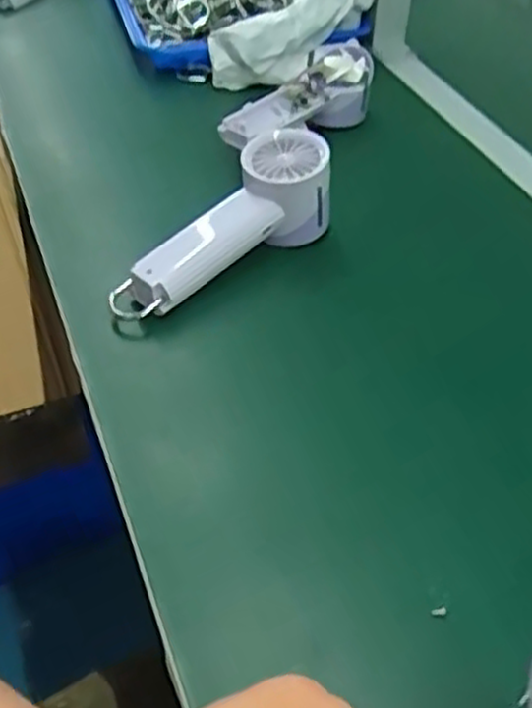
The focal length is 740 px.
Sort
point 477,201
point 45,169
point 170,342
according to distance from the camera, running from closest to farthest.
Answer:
point 170,342, point 477,201, point 45,169

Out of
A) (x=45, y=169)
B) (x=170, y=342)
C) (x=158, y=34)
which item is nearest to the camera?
(x=170, y=342)

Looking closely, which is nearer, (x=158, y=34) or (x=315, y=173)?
(x=315, y=173)

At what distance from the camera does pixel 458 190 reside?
2.022 ft

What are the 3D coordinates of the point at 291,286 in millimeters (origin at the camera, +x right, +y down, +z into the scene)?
(19, -48, 540)

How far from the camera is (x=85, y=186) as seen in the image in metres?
0.740

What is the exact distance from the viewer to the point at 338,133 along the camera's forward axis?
709 millimetres

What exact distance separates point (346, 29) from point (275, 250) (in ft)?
1.188

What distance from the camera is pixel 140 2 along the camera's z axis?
859mm

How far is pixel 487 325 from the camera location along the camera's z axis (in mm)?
537

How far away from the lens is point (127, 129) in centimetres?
77.4

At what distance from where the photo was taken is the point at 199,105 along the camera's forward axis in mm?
771

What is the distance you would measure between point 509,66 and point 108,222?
816 millimetres

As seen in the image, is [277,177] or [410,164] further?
[410,164]

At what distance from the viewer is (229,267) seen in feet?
1.757

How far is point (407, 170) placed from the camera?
2.101ft

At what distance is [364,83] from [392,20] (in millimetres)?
168

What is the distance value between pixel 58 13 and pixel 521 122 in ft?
2.489

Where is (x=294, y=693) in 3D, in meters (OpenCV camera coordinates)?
(0.008, 0.101, 0.212)

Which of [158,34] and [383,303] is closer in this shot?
[383,303]

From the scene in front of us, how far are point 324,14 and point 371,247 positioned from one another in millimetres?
325

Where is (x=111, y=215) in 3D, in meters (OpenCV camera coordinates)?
(-0.149, -0.132, 0.731)
